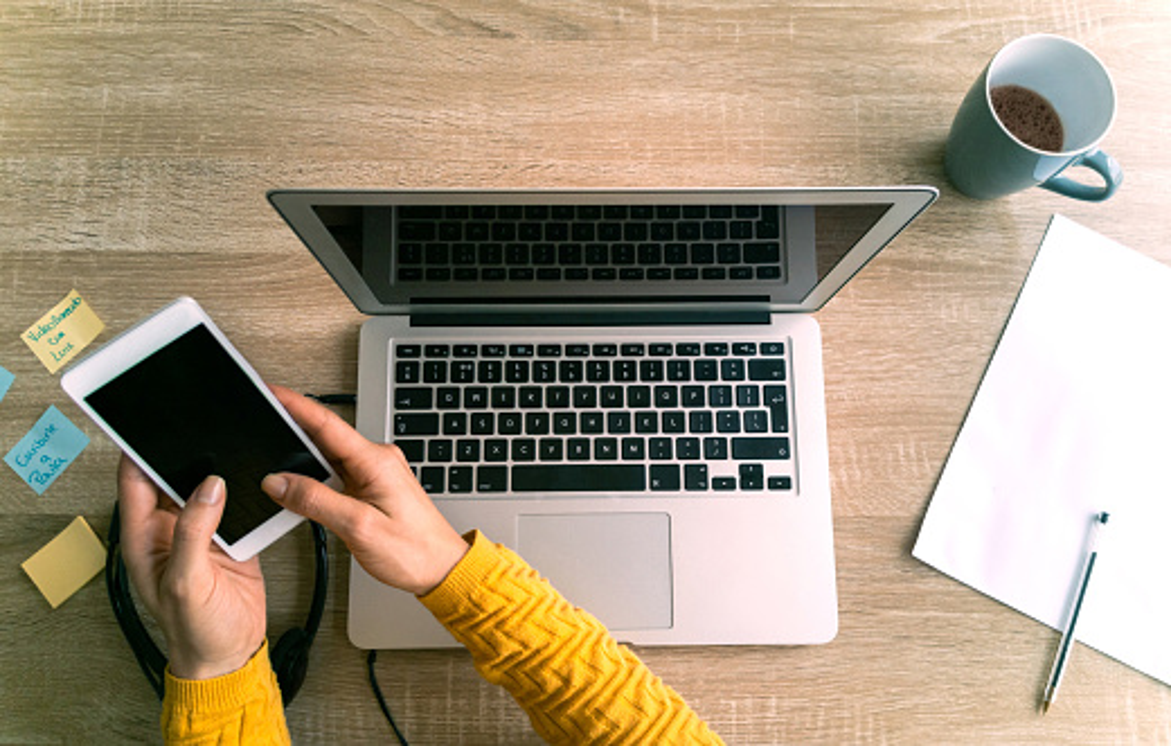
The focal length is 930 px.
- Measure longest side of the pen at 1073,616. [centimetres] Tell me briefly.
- 13.6 centimetres end to end.
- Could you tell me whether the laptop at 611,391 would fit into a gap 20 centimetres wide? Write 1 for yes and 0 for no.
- 0
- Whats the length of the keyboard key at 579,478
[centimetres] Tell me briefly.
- 8.9 centimetres or so.
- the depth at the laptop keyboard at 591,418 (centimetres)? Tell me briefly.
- 63.0 centimetres or so.
